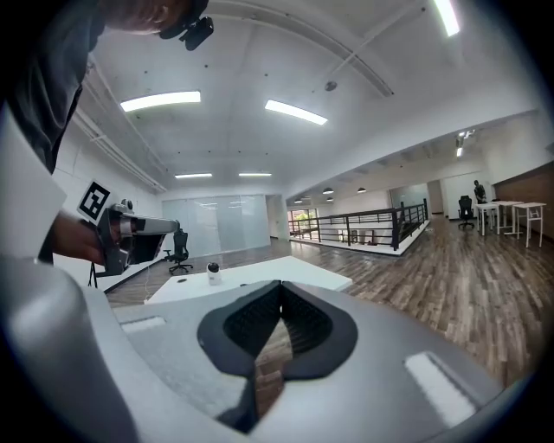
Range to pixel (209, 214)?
Around 4.435 m.
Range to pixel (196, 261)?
Around 3.599 m.
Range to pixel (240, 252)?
Around 4.572 m.
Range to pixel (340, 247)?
Around 3.428 m.
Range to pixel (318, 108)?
Around 2.319 m.
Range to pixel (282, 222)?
Around 5.604 m.
